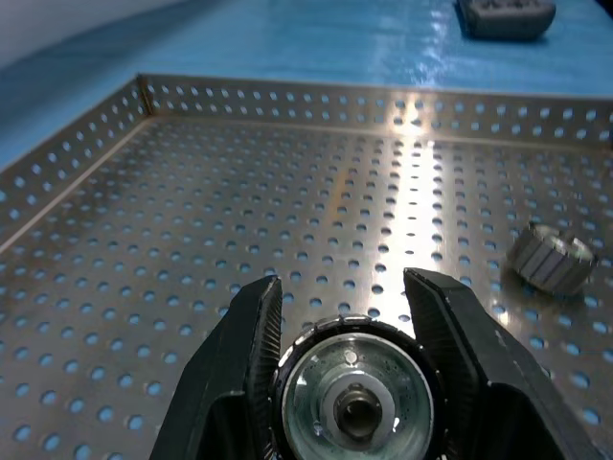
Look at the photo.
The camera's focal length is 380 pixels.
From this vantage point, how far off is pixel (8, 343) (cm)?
20 cm

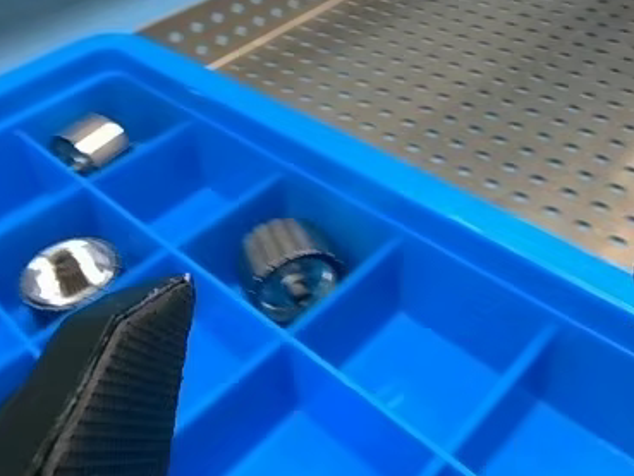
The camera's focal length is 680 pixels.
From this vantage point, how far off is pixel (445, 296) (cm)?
22 cm

